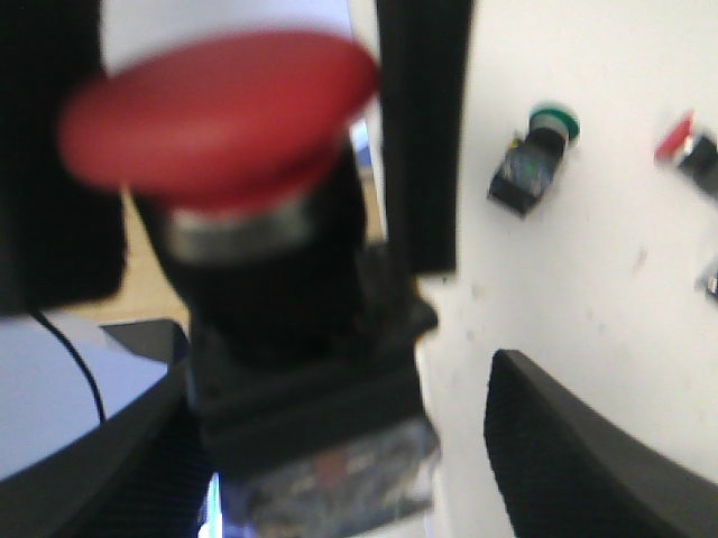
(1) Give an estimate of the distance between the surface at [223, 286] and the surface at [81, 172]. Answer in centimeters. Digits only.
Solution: 2.2
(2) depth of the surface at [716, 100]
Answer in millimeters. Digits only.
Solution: 472
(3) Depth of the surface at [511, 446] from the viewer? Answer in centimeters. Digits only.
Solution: 10.2
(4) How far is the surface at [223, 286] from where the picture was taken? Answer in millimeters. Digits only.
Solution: 73
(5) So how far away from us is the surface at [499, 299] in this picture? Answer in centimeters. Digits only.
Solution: 37.6
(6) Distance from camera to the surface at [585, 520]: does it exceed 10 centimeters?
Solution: no
